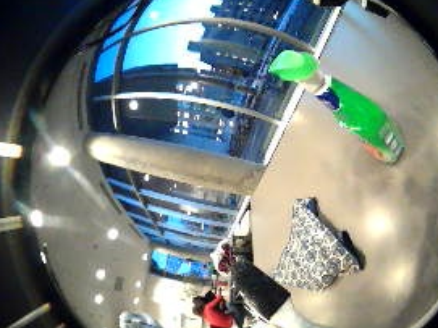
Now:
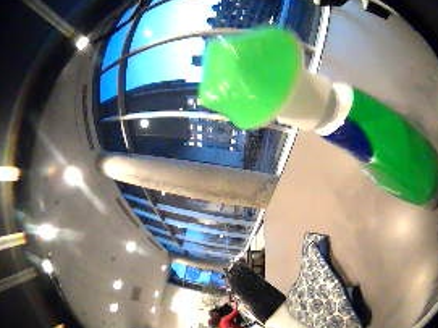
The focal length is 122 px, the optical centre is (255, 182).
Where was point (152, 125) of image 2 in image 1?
[141, 107]
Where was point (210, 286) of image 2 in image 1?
[192, 276]
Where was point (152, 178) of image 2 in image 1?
[139, 160]
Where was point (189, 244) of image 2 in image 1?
[171, 233]
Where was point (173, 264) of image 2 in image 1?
[154, 253]
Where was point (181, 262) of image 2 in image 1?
[163, 251]
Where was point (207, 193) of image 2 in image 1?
[194, 177]
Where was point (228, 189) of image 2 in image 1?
[216, 175]
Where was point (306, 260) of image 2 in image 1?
[296, 220]
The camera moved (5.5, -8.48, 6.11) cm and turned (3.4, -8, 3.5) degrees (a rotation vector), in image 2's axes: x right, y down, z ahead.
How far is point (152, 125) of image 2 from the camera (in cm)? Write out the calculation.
In image 1: (141, 107)
Lens distortion: too large to triangulate
Depth by eye ~ 213.2 cm
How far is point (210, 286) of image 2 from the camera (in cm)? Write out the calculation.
In image 1: (192, 276)
Lens distortion: too large to triangulate
Depth by eye ~ 480.3 cm
